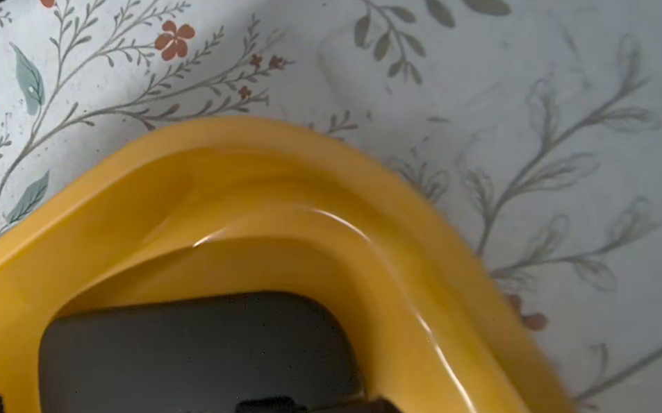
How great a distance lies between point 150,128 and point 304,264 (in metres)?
0.07

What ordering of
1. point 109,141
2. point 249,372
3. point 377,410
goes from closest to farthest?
point 377,410 < point 249,372 < point 109,141

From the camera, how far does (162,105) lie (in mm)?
155

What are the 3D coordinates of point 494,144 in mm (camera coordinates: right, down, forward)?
(40, -16, 143)

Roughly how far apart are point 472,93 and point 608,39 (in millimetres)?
31

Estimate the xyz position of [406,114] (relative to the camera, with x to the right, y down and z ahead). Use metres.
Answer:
(0.020, -0.025, 0.145)

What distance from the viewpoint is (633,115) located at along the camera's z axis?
0.456 ft

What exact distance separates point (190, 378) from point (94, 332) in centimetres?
3.4

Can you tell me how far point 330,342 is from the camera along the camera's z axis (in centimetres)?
13.5

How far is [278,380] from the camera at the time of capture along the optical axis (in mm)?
133

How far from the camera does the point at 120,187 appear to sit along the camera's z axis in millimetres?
92

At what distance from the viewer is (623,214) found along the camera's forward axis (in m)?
0.14

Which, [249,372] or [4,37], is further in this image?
[4,37]

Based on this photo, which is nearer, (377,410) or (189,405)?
(377,410)

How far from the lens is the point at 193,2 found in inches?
5.96

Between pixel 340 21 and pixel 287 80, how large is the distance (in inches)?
0.89

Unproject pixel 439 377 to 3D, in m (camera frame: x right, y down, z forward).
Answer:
(0.026, 0.042, 0.144)

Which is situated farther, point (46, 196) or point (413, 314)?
point (46, 196)

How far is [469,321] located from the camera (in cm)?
8.0

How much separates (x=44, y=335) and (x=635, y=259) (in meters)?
0.17

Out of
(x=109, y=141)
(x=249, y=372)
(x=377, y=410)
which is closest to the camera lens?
(x=377, y=410)

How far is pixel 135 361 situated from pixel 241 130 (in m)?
0.09

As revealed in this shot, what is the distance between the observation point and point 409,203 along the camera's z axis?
0.266 feet
